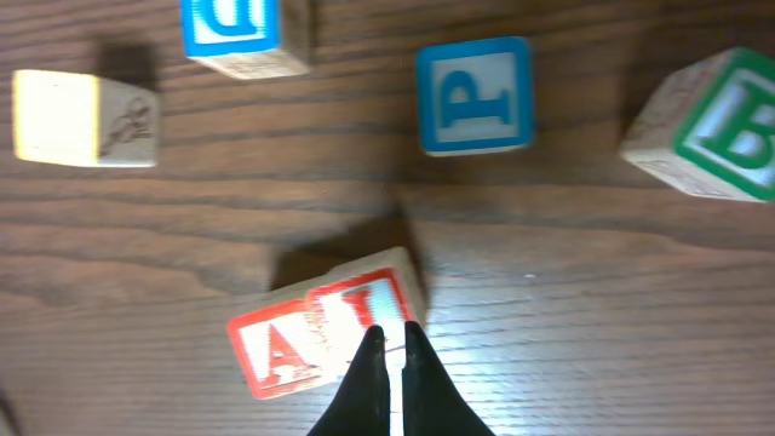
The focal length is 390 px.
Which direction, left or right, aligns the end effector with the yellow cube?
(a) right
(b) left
(b) left

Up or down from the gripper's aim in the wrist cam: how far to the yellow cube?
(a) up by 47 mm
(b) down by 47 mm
(a) up by 47 mm

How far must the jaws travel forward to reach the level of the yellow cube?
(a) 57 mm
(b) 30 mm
(a) 57 mm

